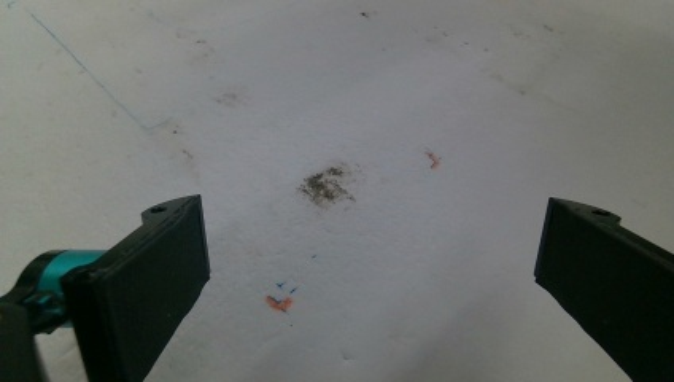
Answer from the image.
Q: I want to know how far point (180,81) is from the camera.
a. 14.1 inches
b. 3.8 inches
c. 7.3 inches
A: c
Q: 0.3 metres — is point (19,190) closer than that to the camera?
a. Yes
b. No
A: a
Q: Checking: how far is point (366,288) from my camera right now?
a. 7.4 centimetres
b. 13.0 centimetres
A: b
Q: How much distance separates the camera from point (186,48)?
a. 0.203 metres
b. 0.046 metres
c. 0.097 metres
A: a
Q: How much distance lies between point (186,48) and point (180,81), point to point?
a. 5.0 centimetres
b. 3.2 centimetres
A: b
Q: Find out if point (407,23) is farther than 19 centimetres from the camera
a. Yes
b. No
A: a
